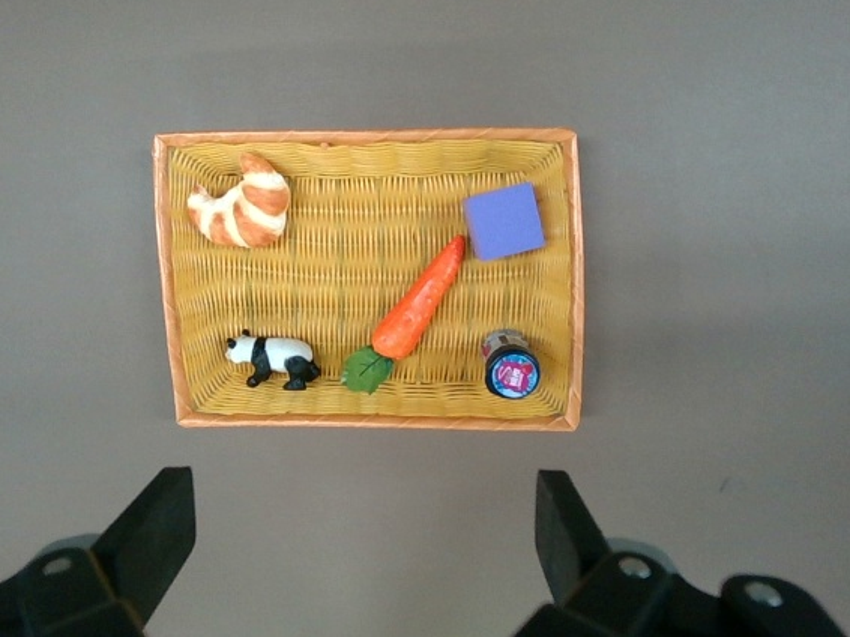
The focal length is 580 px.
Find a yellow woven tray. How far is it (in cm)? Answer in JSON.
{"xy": [377, 196], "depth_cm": 59.7}
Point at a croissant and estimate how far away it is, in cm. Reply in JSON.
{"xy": [248, 217], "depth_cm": 55.8}
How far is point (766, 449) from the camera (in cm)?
61.2
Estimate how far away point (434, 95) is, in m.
0.587
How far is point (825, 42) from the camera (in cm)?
56.6
